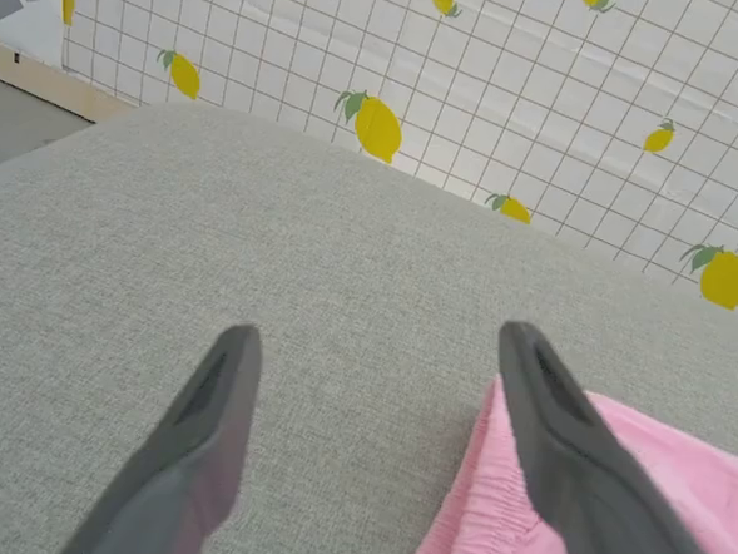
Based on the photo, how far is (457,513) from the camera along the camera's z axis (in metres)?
0.227

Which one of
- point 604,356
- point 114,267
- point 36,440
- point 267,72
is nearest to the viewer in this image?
point 36,440

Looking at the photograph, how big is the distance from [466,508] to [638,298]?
0.853 ft

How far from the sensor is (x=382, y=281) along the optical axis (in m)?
0.345

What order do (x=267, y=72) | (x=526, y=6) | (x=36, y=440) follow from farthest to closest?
(x=267, y=72), (x=526, y=6), (x=36, y=440)

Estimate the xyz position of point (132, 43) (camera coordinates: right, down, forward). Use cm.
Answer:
(-39.6, -39.1, 103.1)

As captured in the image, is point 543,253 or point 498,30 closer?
point 543,253

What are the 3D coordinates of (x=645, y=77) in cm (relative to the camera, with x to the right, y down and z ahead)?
(37.6, -27.3, 85.8)

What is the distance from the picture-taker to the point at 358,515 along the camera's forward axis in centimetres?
21.8

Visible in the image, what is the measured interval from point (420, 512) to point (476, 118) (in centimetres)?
80.0

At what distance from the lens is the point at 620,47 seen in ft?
2.791

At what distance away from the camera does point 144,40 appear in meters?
1.026

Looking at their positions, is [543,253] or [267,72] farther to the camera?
[267,72]

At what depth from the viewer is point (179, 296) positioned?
28.9 centimetres

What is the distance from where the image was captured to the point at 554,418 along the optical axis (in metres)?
0.097

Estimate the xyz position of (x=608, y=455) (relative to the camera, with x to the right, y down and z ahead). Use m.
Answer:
(0.034, 0.025, 0.088)

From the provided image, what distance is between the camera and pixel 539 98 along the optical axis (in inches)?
35.75

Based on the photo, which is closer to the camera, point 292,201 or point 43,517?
point 43,517

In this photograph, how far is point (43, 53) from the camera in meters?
1.085

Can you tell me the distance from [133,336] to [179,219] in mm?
101

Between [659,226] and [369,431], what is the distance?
83.1 cm

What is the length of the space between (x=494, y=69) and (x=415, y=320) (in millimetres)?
684

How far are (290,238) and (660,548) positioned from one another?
30.0 cm
